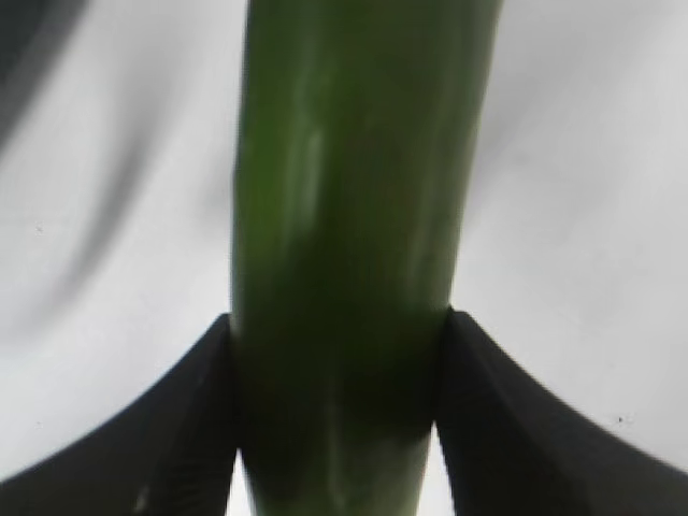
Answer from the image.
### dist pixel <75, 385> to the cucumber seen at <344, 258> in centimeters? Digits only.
17.1

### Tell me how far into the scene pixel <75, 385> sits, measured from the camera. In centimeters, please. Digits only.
21.0

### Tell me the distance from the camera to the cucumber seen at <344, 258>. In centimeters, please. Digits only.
8.7

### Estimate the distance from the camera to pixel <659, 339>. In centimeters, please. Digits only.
20.5

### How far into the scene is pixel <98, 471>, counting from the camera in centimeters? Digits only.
6.4

